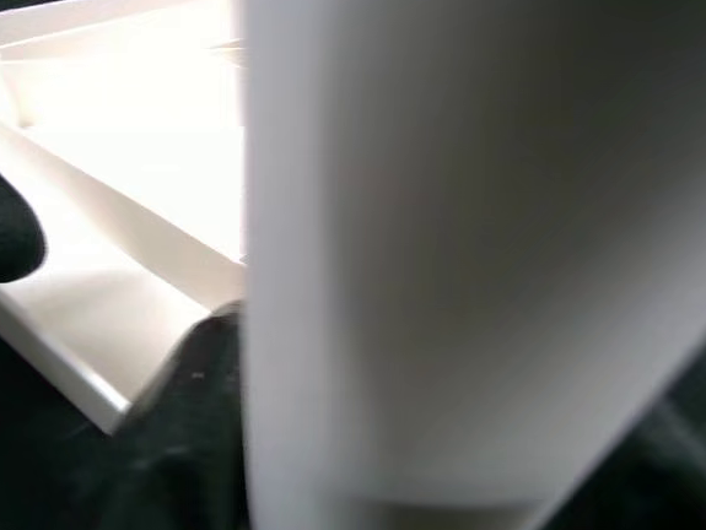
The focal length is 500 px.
Compare the depth of the point at x=572, y=47 and the point at x=488, y=409. Which is farther?
the point at x=488, y=409

Does the camera see the point at x=393, y=139 from a shorter distance than the point at x=701, y=226?
yep

Tell me how far it is between the point at x=393, y=139 and the point at x=544, y=385. Roughly is fine.
38 mm

If I drew a straight line from the point at x=488, y=409 to the point at x=410, y=182, how long would it be? Roughly is fine.
32 mm

From this vantage point, how far off is the point at x=544, y=385? Roughly is fine.
63 mm

Work out how far the point at x=410, y=182 is from the camera's viewpoint. Roughly is fine.
47 mm

